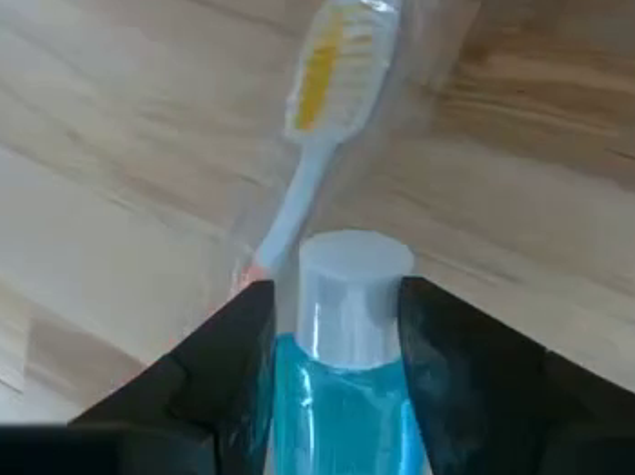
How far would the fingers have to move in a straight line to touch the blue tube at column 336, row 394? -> About 2.0 cm.
